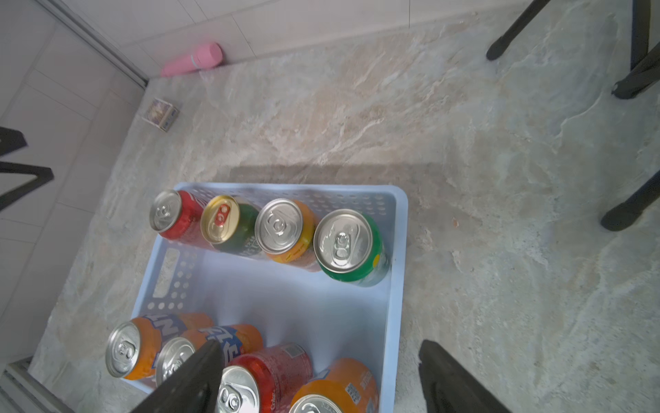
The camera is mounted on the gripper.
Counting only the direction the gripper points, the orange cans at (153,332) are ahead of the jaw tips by 12.5cm.
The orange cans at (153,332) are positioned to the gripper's left.
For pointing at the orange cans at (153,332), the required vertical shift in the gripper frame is down.
